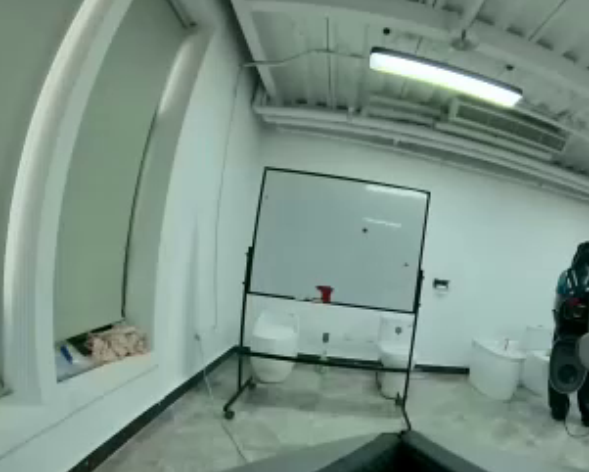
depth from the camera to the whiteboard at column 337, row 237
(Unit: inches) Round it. Approx. 87 inches
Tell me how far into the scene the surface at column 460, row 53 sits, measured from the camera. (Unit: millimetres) Approx. 2171 millimetres
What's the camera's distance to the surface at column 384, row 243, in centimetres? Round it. Approx. 216 centimetres
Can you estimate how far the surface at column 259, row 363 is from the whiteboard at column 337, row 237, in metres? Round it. Approx. 1.42 metres
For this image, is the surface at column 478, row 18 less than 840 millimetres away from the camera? No
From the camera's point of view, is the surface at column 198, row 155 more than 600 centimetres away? No
